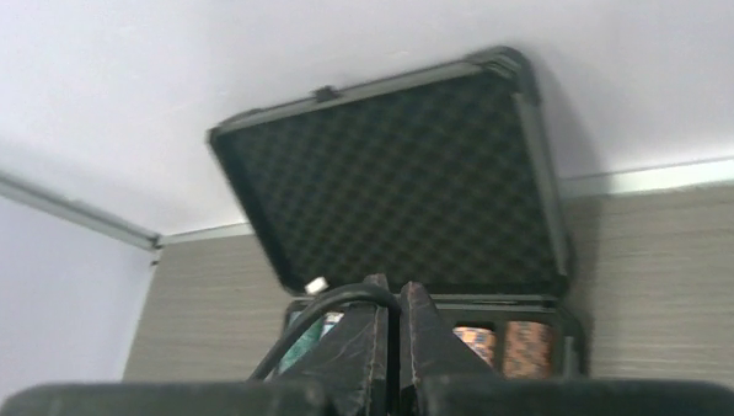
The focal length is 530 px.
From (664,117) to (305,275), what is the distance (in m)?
0.400

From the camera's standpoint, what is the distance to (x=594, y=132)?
46.8 centimetres

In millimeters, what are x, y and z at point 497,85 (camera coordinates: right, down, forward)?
(95, -89, 383)

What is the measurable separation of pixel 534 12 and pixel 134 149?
51.4cm

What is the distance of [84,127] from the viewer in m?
0.646

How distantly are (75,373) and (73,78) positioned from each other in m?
0.544

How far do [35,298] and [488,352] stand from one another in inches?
28.76

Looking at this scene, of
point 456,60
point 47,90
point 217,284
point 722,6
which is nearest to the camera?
point 722,6

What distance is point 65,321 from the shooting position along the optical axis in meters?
0.879

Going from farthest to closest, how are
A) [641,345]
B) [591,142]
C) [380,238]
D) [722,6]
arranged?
[380,238] → [591,142] → [641,345] → [722,6]

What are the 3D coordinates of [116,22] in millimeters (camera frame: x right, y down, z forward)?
(-209, -155, 466)

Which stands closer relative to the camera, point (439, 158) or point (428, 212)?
point (439, 158)

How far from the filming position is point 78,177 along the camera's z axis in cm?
79.2

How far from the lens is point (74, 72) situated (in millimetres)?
545

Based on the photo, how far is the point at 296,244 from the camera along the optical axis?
60.1 cm

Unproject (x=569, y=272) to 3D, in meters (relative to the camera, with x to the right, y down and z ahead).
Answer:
(0.169, 0.054, 0.428)

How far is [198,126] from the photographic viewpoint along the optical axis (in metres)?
0.600

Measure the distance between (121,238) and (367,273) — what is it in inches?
22.86

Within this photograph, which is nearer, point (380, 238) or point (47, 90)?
point (380, 238)

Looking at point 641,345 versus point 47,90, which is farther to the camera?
point 47,90

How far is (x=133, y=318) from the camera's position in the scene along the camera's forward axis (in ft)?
2.970

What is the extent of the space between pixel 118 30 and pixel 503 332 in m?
0.421

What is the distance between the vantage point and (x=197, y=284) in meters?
0.836
